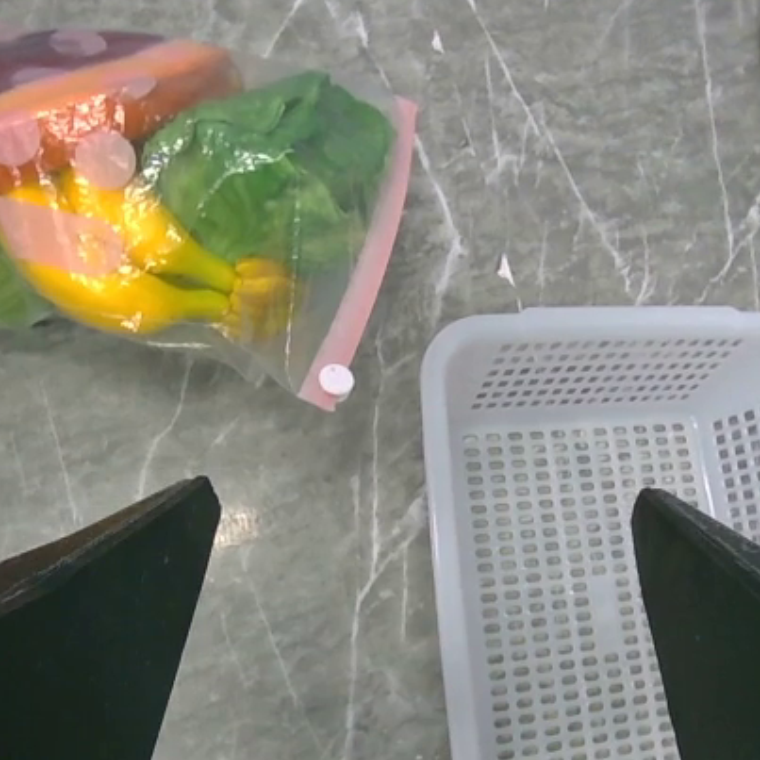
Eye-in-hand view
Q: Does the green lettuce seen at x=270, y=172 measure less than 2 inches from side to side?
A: no
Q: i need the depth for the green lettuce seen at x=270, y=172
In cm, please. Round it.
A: approx. 35 centimetres
